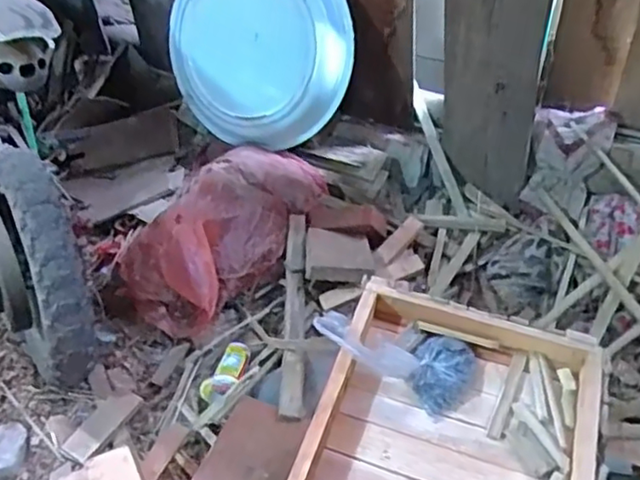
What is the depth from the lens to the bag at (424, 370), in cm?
59.1
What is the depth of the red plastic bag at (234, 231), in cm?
111.3
